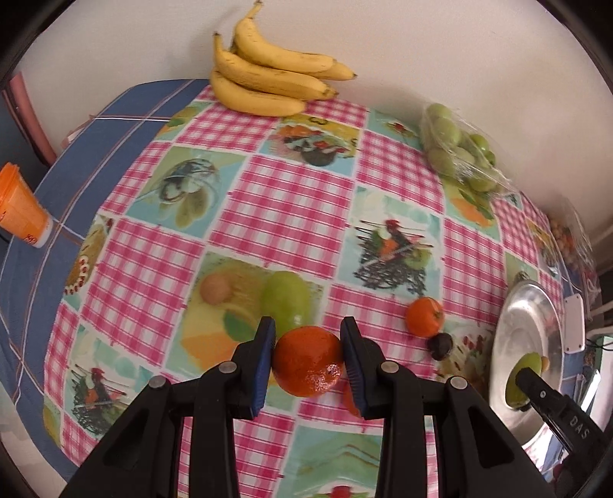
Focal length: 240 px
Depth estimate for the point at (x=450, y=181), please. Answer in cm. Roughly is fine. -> about 30 centimeters
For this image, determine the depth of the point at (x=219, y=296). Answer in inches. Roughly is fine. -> about 7 inches
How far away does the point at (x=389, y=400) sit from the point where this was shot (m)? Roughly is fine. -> about 0.06 meters
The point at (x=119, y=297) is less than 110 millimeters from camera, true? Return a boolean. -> false
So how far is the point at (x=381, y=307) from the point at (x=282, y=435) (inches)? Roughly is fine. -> about 6 inches
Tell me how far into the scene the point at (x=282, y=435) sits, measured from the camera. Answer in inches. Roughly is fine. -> about 6 inches
